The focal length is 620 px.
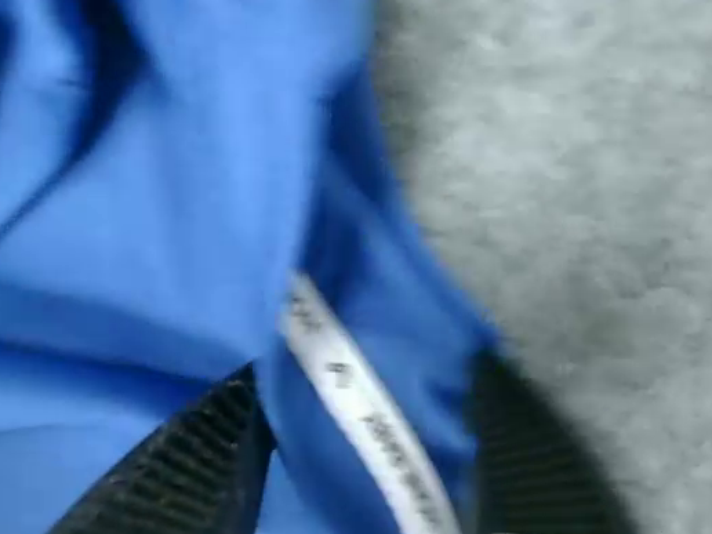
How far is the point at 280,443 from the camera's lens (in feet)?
0.395

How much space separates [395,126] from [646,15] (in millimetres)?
41

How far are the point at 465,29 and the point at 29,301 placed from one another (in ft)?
0.320

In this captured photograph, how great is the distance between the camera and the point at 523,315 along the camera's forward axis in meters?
0.117

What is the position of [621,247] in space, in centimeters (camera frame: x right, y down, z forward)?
(4.6, -0.3, 11.0)

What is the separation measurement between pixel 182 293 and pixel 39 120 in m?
0.039

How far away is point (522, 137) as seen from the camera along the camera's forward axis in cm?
10.4

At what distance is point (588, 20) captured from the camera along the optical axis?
0.317 feet

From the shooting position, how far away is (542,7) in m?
0.096

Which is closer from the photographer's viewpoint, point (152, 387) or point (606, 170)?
point (606, 170)

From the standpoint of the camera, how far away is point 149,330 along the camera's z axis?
0.125m

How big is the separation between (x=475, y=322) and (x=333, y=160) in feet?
0.129

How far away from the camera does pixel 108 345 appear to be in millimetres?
127

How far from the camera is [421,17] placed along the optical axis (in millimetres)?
98

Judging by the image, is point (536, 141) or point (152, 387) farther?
point (152, 387)

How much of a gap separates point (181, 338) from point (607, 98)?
88 millimetres

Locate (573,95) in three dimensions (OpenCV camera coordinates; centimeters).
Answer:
(3.4, -2.7, 10.1)

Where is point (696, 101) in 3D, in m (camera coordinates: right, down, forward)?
(0.053, -0.026, 0.101)

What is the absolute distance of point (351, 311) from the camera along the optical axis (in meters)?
0.118

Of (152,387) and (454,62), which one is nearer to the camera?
(454,62)

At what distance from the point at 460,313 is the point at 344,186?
31 mm
